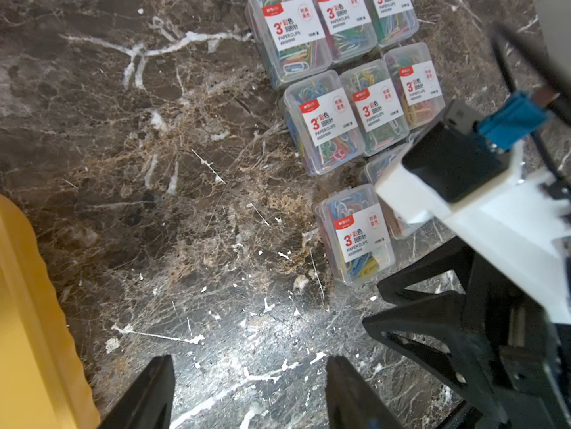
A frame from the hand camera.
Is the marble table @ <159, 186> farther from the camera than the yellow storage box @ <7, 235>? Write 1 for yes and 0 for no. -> 1
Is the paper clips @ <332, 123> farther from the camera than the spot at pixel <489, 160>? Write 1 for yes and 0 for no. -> 1
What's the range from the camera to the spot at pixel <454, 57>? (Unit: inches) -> 13.2in
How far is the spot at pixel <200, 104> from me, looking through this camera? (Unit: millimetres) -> 200mm
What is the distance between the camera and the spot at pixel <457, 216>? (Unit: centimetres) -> 13.0cm
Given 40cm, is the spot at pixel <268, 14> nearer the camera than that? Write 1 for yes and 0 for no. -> 1
